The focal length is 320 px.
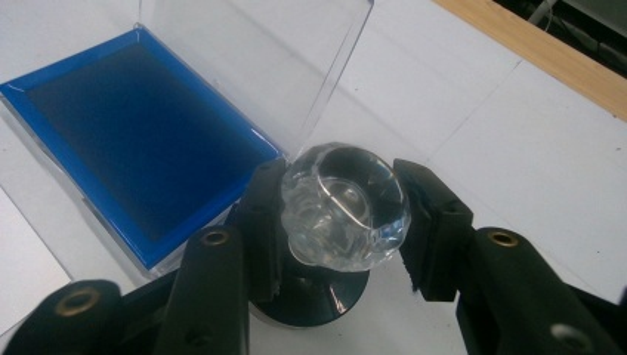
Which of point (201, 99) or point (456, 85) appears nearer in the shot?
point (201, 99)

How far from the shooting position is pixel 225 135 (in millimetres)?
172

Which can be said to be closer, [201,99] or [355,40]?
[201,99]

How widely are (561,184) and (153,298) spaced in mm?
241

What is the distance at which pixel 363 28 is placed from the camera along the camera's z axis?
0.258 meters

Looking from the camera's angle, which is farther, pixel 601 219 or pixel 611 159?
pixel 611 159

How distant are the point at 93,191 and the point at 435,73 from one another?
233 mm

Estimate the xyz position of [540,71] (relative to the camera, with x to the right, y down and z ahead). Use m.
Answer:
(0.187, -0.087, 0.262)

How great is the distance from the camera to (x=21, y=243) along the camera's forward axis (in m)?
0.146

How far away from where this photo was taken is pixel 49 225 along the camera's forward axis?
15.1 cm

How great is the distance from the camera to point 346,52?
0.794 feet

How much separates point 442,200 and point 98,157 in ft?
0.518

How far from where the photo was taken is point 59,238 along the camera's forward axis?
0.149 metres

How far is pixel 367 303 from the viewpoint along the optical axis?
0.504 ft

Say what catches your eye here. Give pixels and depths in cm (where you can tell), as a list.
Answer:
- raised lid (252,59): 22.4 cm
- clear glass knob (343,204)

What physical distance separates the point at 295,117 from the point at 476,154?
0.396 ft

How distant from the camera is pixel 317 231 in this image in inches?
3.22

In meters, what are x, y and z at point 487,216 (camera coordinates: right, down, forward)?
(0.102, 0.023, 0.187)
